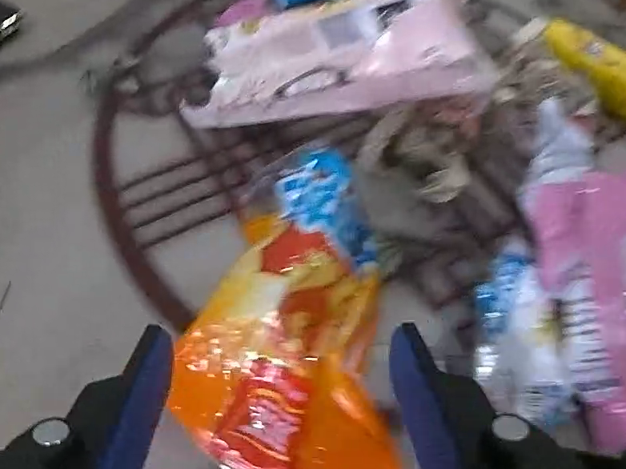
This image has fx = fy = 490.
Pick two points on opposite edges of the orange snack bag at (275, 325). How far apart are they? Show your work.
Real size ≈ 7.8 cm
Opposite edges: (183, 336), (376, 314)
Apparent size = √((376 - 183)² + (336 - 314)²) = 194 px
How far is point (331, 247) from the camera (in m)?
0.183
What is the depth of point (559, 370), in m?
0.182
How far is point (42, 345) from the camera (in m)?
0.216
